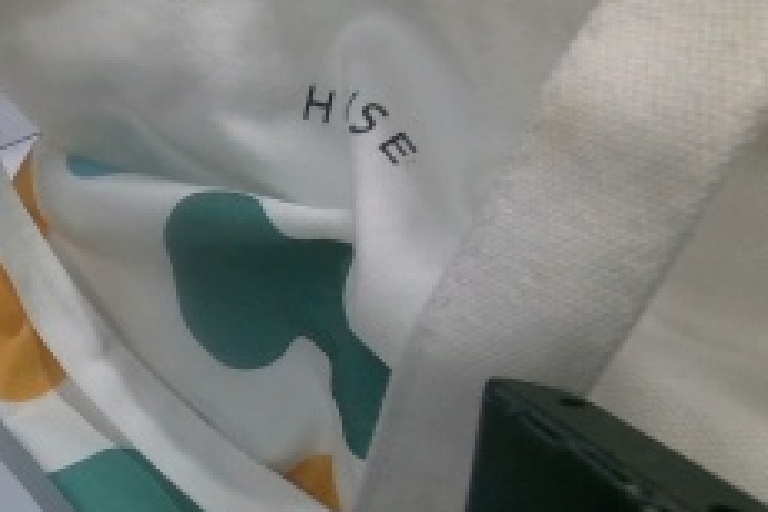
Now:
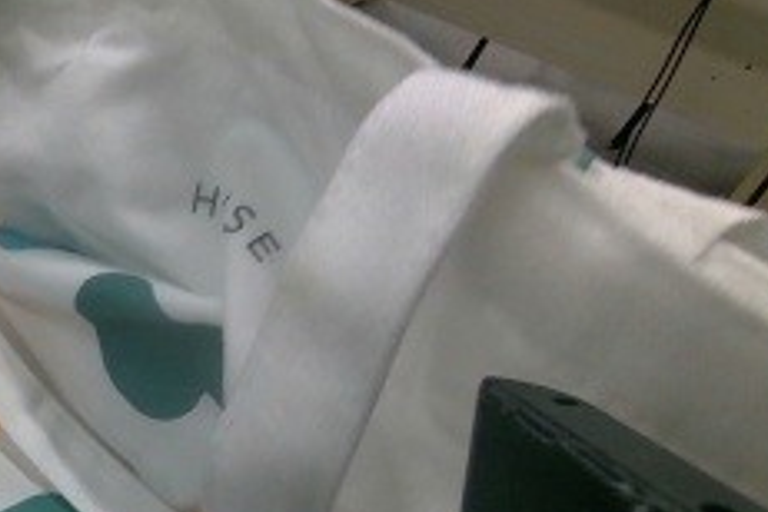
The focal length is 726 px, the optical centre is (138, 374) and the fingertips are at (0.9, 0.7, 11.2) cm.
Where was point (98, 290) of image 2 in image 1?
[194, 211]
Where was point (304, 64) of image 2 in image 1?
out of view
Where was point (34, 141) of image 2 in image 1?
[125, 42]
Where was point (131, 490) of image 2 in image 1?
[212, 441]
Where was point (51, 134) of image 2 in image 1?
[145, 34]
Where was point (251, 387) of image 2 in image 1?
[479, 252]
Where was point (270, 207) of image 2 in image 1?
[404, 105]
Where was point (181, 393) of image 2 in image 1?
[270, 336]
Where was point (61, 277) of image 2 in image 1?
[148, 200]
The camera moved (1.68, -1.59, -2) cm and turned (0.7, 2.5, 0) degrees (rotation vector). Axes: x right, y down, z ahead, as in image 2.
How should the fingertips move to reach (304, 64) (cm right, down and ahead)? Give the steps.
Match in image 1: out of view, so can't triangulate
Depth ≈ 17.0 cm
Right of the camera = (x - centre x) × depth / focal length = (304 - 138) × 17.0 / 726 = 3.9 cm
Down from the camera = (y - centre y) × depth / focal length = (64 - 374) × 17.0 / 726 = -7.3 cm
Offset = (right, down, depth) - fingertips = (3.9, -7.3, 17.0) - (0.9, 0.7, 11.2) = (3.0, -8.0, 5.8) cm
Is that point where the fingertips would close? no
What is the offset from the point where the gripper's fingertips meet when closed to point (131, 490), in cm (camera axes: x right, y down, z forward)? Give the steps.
Match in image 1: (212, 441)
Lens distortion: small
Corrected for the turn = (212, 441) rotated by (-0.7, -2.5, 0) degrees = (180, 450)
Parallax in x = 180 - 131 = 49 px
Pixels from centre = 180 - 138 = 42 px
Depth = (focal length × move right - pixels from centre × move ahead) / parallax = (726 × 1.68 - 42 × (-2)) / 49 = (1219.68 - (-84)) / 49 = 1303.68 / 49 = 26.6 cm
Right of the camera = (x - centre x) × depth / focal length = (131 - 138) × 26.6 / 726 = -0.3 cm
Down from the camera = (y - centre y) × depth / focal length = (490 - 374) × 26.6 / 726 = 4.3 cm
Offset = (right, down, depth) - fingertips = (-0.3, 4.3, 26.6) - (0.9, 0.7, 11.2) = (-1.2, 3.6, 15.4) cm
Is that point where the fingertips would close? no
